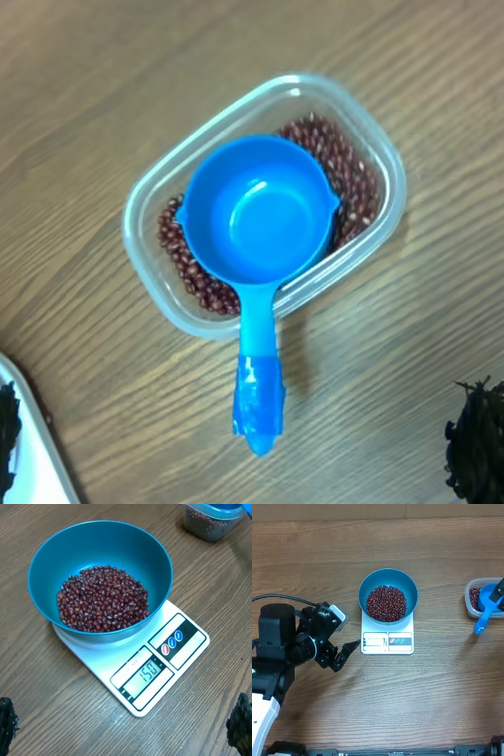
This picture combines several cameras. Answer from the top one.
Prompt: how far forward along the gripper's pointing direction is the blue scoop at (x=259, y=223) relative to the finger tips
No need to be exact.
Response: 21 cm

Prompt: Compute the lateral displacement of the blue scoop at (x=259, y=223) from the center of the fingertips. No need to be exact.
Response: 1 cm right

